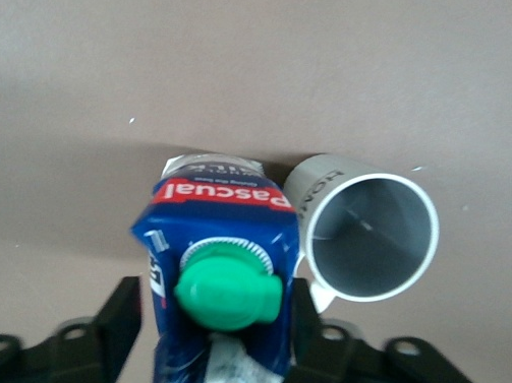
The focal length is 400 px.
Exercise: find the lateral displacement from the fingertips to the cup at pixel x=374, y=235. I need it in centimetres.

Probably 11.3 centimetres to the right.

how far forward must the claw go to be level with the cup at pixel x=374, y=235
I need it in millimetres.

The cup at pixel x=374, y=235: 135 millimetres.

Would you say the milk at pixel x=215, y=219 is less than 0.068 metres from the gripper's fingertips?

yep

